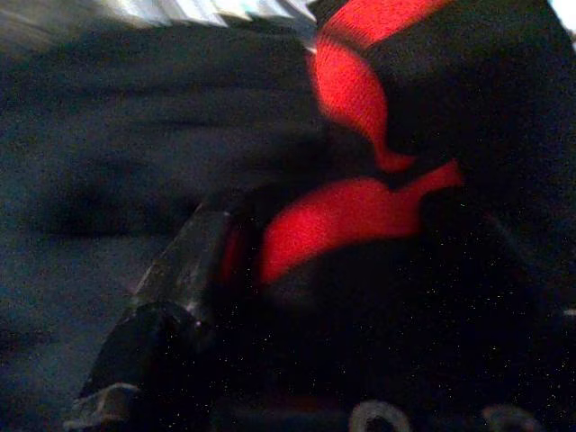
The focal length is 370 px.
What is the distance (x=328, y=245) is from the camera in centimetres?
8.8

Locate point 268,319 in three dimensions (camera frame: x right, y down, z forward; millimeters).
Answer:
(-4, 24, 80)

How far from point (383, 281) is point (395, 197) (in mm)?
24

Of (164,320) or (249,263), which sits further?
(249,263)

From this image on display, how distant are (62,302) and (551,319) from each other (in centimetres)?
9.2

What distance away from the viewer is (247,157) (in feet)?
0.316

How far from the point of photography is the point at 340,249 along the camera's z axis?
0.088 meters

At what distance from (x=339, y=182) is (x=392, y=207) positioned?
0.61 inches

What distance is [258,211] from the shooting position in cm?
9.3

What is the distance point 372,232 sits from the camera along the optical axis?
0.091 metres

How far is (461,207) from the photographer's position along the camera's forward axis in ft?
0.273

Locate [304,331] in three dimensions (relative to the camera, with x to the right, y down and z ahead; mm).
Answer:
(4, 26, 79)

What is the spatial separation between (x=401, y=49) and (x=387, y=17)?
1.0 cm

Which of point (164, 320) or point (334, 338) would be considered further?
point (334, 338)

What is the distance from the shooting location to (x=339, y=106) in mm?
103

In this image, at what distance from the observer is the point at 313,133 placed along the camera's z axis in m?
0.101

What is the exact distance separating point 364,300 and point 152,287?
1.84 inches

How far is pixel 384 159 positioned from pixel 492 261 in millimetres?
42

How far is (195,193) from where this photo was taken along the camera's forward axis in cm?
9.1

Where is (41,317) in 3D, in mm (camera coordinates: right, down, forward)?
(-53, 23, 78)

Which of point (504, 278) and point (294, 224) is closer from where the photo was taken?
point (504, 278)
